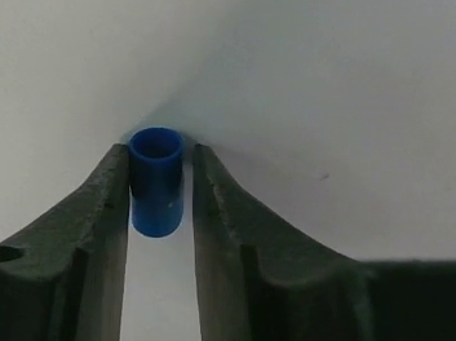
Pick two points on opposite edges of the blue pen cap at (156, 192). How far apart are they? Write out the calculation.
True size: about 3.3 cm
Endpoints: (156, 128), (156, 237)
Apparent size = 237 - 128 = 109 px
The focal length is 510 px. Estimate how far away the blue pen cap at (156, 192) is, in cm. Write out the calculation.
Distance = focal length * true size / apparent size = 510 * 3.3 / 109 = 15.4 cm
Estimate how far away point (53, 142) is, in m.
0.149
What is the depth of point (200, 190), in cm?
12.5
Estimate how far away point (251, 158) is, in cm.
15.3
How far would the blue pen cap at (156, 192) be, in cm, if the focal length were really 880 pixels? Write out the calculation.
Distance = focal length * true size / apparent size = 880 * 3.3 / 109 = 26.6 cm
